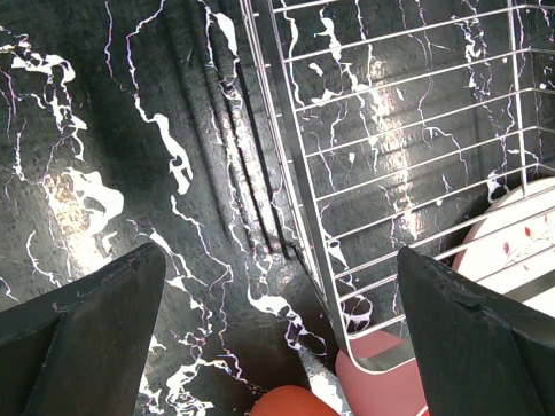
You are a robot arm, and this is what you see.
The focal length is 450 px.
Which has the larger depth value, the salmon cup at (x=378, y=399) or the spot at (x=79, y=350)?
the salmon cup at (x=378, y=399)
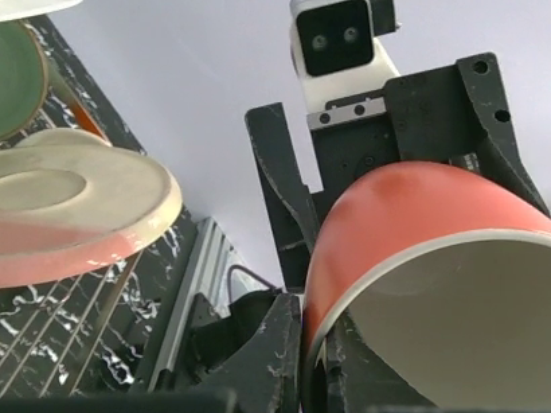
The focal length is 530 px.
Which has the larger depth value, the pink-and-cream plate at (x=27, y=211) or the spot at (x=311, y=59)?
the pink-and-cream plate at (x=27, y=211)
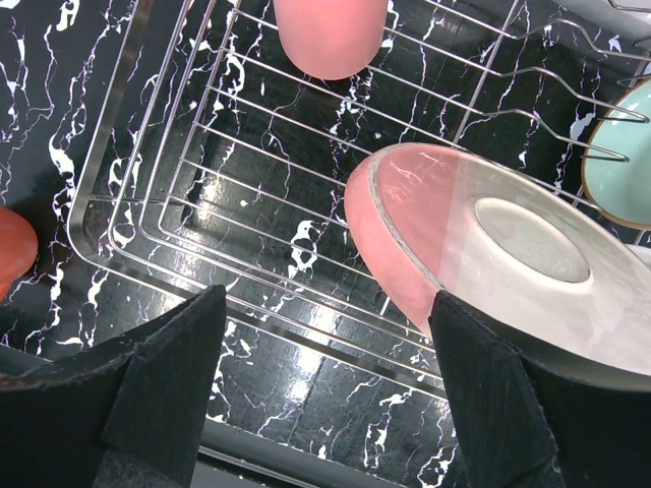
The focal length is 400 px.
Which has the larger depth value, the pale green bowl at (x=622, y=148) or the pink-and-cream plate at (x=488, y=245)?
the pale green bowl
